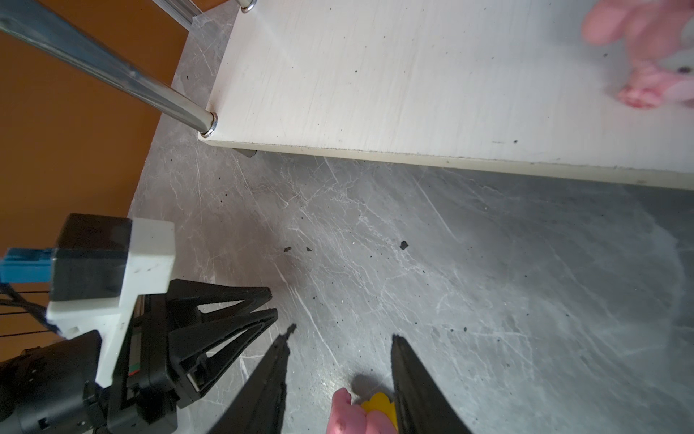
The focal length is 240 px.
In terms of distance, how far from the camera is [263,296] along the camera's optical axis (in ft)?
0.735

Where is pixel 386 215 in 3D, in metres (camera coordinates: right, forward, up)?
(0.045, 0.227, -0.005)

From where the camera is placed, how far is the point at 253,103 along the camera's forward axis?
0.258 m

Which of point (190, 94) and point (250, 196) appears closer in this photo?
point (250, 196)

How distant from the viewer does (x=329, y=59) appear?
216 mm

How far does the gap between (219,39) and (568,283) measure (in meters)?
0.612

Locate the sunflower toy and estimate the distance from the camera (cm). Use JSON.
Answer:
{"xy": [378, 408], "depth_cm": 18.7}

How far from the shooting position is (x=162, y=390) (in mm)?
149

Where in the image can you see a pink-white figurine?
[646,56]

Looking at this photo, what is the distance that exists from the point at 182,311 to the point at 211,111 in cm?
21.9

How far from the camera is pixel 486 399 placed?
0.164m

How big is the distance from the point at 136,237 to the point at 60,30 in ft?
0.618

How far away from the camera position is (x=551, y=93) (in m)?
0.127

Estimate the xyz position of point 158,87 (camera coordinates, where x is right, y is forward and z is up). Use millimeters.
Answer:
(-179, 241, 114)

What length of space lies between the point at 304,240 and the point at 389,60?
0.582ft

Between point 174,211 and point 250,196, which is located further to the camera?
point 174,211

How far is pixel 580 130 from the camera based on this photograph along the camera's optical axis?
4.65 inches

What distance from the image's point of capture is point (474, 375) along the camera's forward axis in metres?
0.170

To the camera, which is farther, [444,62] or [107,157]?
[107,157]
